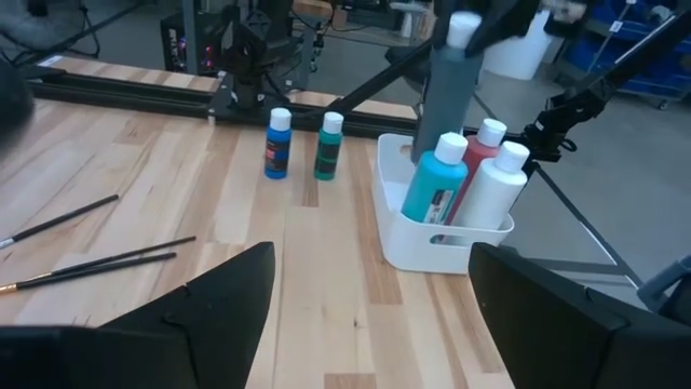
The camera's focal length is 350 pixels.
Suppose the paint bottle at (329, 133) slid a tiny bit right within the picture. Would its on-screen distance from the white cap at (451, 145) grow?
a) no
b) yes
a
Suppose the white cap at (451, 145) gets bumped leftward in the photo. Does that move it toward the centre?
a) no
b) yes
b
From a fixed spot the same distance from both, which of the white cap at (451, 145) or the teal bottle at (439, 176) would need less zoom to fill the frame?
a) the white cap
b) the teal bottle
b
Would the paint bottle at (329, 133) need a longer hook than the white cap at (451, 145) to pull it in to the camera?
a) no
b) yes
b
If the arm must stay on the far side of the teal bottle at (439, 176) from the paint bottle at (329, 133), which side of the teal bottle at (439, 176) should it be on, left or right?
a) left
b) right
b
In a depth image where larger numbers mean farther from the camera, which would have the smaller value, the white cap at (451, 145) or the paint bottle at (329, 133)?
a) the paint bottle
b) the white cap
b
